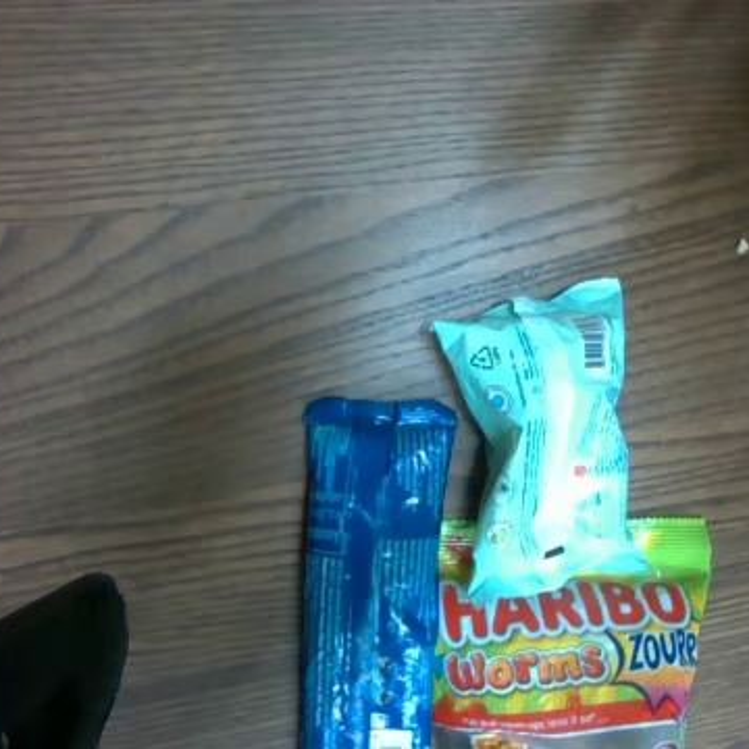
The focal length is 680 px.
Q: how far do I still have to push forward to be even with the barcode at (589, 325)
Use inches. Round it.
A: 7
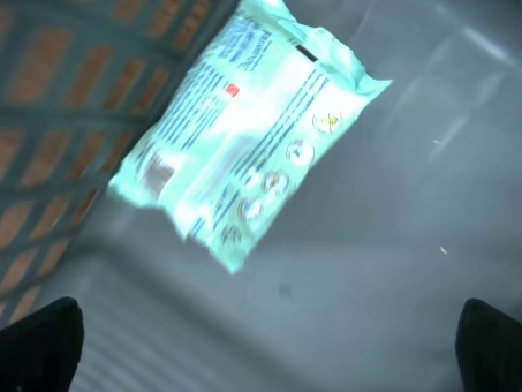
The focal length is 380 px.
Q: how far do I still have to push forward to be even with the pale blue packet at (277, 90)
Use inches. Round it.
A: 4
